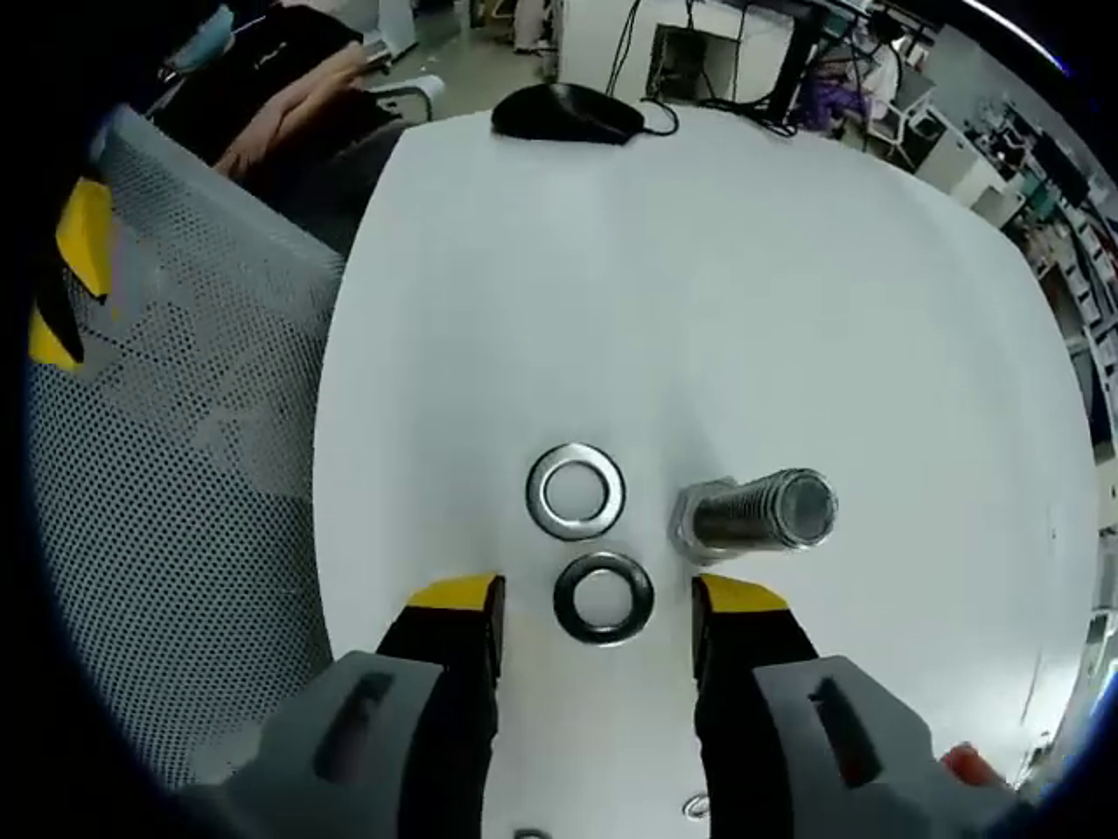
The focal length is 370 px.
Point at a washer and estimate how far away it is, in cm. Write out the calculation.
Pixel: (572, 453)
Opposite edges: (541, 458), (610, 527)
Size in the image = √((610 - 541)² + (527 - 458)²) = 98 px
Real size ≈ 3.6 cm
Distance = focal length × real size / size in the image = 370 × 3.6 / 98 = 13.6 cm
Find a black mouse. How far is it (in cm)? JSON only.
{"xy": [542, 112], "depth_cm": 19.4}
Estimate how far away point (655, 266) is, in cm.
16.9
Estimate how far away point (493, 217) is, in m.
0.181
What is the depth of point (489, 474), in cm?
13.6
